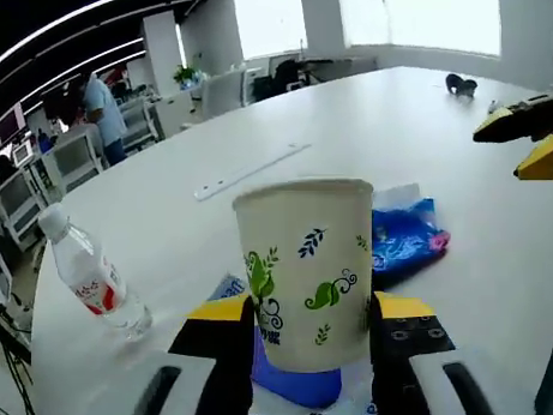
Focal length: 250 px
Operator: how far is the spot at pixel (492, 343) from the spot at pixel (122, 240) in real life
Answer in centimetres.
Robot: 57.0 centimetres
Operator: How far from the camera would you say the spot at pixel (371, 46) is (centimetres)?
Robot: 214.2 centimetres
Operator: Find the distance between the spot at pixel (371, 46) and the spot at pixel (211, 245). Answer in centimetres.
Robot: 270.9 centimetres
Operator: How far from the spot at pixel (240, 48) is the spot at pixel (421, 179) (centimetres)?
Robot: 462.2 centimetres
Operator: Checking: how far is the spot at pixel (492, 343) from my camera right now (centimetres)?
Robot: 14.9 centimetres
